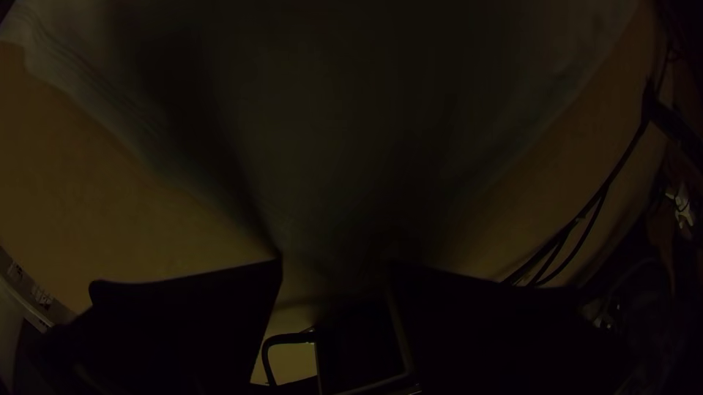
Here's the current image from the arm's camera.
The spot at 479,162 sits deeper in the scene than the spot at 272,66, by 3.1 centimetres.
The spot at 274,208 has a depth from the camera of 9.6 centimetres.
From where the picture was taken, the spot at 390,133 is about 8.2 centimetres away.
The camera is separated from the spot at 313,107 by 7.3 centimetres.
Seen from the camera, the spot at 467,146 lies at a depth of 8.9 centimetres.
